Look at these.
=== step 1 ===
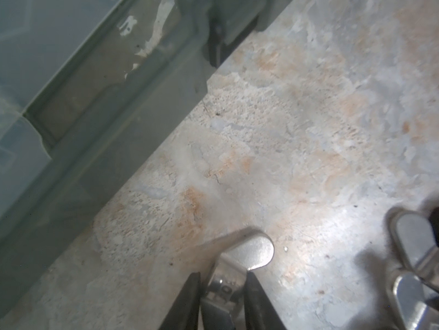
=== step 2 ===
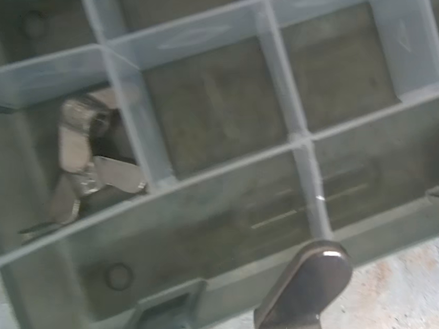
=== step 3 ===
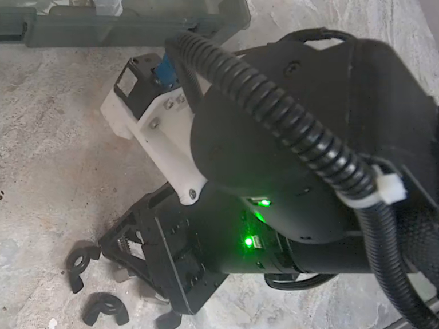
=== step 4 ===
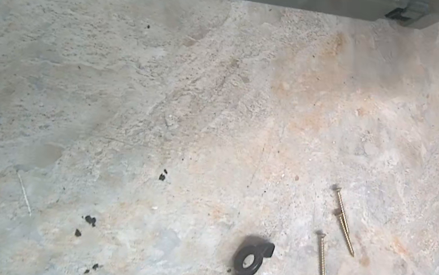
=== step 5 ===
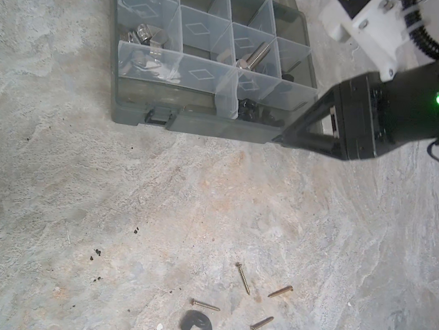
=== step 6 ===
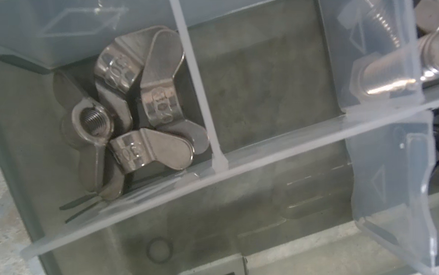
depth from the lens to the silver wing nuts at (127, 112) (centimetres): 12.8
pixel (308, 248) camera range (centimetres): 14.2
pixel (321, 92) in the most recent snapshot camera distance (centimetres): 14.0
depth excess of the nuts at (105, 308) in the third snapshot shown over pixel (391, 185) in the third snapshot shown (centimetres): 15.8
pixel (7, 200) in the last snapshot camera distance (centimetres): 13.9
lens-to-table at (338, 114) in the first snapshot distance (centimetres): 9.8
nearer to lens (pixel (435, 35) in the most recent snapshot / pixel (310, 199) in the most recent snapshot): pixel (435, 35) in the most recent snapshot
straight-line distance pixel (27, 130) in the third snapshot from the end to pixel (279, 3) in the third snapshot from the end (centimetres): 18.5
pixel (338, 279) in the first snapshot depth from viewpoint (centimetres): 9.4
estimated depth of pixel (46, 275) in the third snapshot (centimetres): 27.9
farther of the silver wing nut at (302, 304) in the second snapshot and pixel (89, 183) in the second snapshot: pixel (89, 183) in the second snapshot
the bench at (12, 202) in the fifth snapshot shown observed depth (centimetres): 25.0
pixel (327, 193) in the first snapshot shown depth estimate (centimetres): 9.6
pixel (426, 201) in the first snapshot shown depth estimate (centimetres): 9.4
